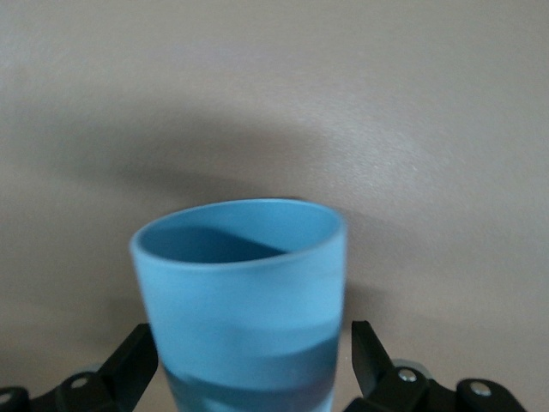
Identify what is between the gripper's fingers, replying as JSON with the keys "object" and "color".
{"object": "cup", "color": "blue"}
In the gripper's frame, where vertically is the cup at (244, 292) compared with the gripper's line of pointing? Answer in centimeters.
4.1cm up
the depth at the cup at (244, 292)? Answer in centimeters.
around 10.1cm
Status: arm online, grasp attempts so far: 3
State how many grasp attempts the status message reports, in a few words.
3 grasp attempts
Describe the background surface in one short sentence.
It is a plain, smooth, greyish-beige surface with soft shadows on it.
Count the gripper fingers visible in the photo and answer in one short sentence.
There are two gripper fingers visible.
